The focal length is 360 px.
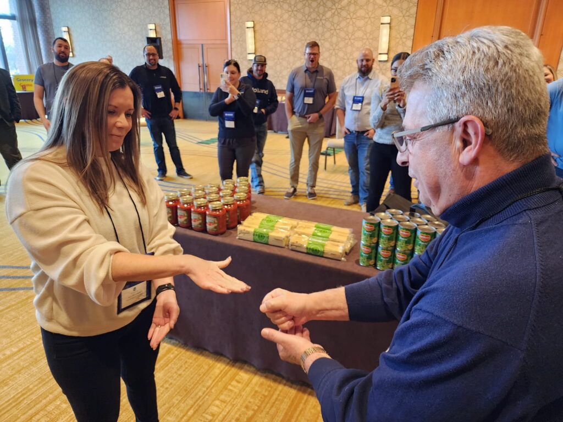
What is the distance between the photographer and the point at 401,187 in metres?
3.66

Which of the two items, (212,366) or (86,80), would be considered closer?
(86,80)

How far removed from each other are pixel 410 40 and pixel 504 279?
384 inches

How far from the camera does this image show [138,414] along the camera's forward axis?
5.05ft

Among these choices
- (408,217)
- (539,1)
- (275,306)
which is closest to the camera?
(275,306)

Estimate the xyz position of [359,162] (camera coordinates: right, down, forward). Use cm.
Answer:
(99, -62, 461)

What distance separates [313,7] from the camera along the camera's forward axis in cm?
963

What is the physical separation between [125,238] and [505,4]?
9750mm

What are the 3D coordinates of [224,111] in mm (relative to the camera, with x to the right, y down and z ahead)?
(-652, -1143, 4164)

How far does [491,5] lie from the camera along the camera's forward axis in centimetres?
804

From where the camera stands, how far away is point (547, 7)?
7.64 m

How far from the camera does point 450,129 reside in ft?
2.38

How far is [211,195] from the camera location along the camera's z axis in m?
2.13

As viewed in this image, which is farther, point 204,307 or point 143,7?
point 143,7

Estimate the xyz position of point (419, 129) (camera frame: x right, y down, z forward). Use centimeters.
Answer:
(30, -18, 79)

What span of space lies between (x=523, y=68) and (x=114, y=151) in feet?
4.19

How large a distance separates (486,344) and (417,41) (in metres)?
9.79

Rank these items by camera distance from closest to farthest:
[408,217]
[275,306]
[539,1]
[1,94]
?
[275,306] → [408,217] → [1,94] → [539,1]

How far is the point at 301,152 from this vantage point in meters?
5.00

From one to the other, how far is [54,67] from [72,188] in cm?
463

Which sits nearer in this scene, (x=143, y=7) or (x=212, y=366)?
(x=212, y=366)

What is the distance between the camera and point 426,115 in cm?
77

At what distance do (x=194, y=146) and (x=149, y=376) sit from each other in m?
7.61
